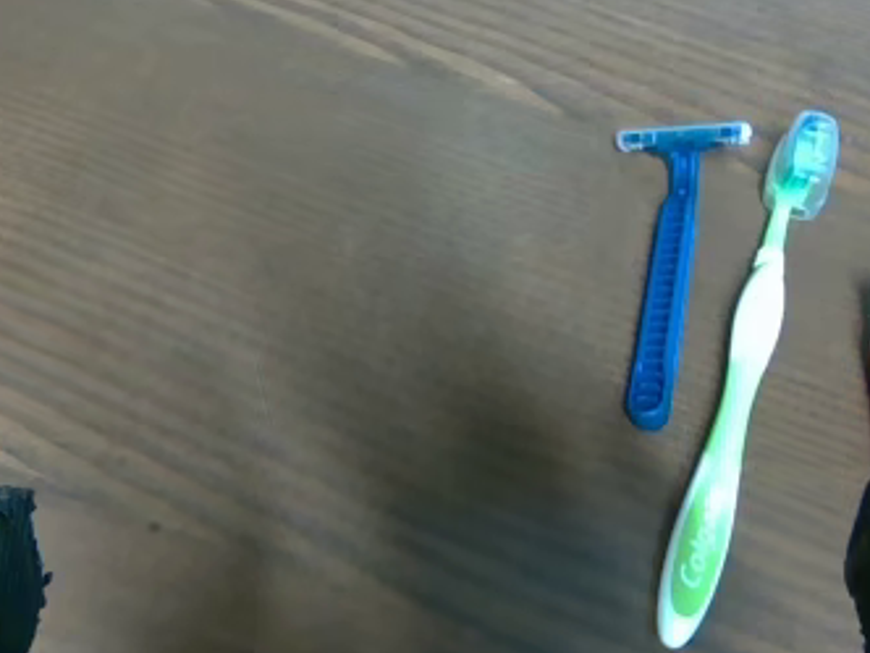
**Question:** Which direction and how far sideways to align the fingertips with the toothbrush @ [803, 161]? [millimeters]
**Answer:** 127 right

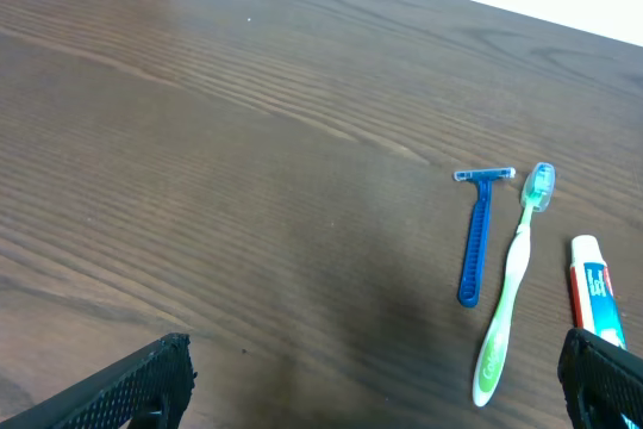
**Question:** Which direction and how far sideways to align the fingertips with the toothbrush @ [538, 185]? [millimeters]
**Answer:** 127 right

